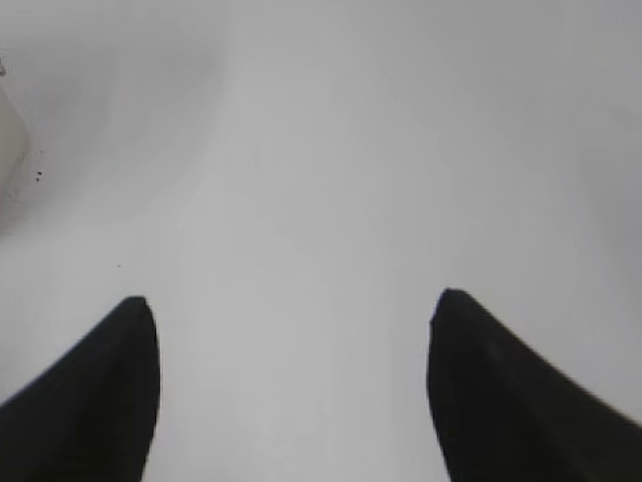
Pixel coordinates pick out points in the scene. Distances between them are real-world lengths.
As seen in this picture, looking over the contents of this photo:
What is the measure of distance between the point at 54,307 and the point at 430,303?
216mm

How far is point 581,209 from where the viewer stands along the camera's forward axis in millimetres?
424

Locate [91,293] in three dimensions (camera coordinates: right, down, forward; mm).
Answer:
(-133, 30, 377)

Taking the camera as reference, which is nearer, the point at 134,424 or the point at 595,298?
the point at 134,424

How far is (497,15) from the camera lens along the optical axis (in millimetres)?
527

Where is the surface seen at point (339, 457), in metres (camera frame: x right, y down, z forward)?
(0.009, 0.108, 0.333)

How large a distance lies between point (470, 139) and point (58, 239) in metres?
0.279

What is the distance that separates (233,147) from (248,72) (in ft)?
0.246

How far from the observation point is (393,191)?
0.426 m

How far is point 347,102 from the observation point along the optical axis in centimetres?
46.8

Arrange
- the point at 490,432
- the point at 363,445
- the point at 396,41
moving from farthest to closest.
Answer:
the point at 396,41 > the point at 363,445 > the point at 490,432

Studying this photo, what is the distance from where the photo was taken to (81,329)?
365mm

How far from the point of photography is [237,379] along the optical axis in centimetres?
35.2

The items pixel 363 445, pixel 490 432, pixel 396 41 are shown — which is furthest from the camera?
pixel 396 41

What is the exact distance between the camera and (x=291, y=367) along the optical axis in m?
0.357

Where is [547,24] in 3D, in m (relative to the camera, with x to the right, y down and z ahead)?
(0.182, -0.174, 0.523)

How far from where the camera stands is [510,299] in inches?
15.18

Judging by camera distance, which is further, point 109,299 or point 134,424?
point 109,299

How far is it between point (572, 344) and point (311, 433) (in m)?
0.154

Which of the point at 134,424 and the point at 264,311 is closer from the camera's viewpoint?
the point at 134,424

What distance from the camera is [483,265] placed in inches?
15.66

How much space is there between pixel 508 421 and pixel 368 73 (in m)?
0.427
